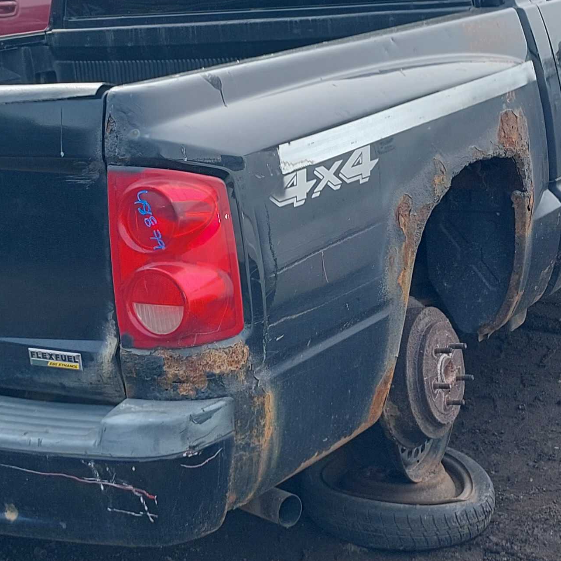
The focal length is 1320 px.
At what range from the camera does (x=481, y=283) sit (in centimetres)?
393

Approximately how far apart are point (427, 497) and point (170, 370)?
4.38ft

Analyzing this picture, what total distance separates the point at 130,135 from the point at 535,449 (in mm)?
2301

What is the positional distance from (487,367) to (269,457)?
2.46 meters

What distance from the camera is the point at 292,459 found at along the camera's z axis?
288cm

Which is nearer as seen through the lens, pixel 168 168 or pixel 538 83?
pixel 168 168

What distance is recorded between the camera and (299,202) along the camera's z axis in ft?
9.05

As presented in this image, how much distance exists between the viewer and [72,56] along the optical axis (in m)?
4.68

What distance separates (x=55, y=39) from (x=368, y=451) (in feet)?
6.53

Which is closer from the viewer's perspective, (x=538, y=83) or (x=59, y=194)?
(x=59, y=194)

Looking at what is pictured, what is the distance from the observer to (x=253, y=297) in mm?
2643

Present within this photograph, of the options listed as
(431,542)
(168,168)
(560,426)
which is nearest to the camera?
(168,168)

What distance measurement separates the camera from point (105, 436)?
2588 mm

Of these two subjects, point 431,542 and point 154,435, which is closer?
point 154,435

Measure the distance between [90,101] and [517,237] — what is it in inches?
66.1

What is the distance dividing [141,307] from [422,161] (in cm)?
96

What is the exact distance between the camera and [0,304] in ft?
8.97

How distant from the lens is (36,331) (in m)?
2.71

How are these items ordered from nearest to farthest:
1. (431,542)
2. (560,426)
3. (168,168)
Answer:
1. (168,168)
2. (431,542)
3. (560,426)

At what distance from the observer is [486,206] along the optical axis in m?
3.90

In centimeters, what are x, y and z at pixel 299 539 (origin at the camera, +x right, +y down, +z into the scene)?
(5, 72, 374)

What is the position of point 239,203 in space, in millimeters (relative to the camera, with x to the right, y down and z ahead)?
(-81, -153, 2600)

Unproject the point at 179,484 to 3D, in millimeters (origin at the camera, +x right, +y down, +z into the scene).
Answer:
(-197, 398, 2596)
